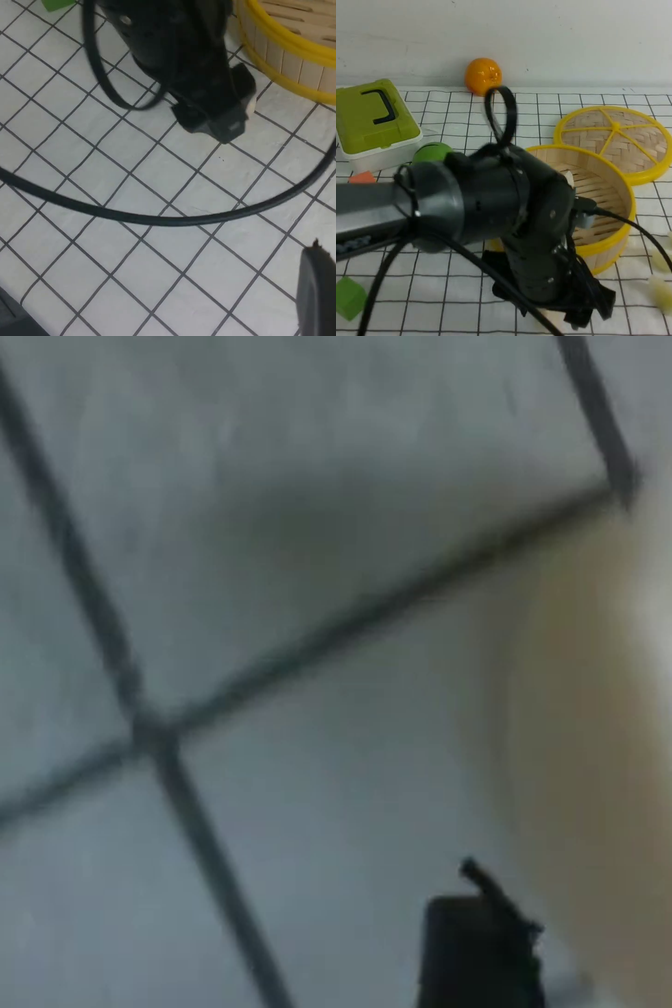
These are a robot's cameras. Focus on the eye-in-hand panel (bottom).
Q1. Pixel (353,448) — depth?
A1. Pixel (353,448) sits 168 mm from the camera.

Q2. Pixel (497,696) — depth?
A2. Pixel (497,696) sits 179 mm from the camera.

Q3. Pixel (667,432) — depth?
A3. Pixel (667,432) sits 174 mm from the camera.

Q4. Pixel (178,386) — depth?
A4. Pixel (178,386) sits 163 mm from the camera.

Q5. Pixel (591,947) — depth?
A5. Pixel (591,947) sits 185 mm from the camera.

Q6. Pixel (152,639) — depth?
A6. Pixel (152,639) sits 169 mm from the camera.

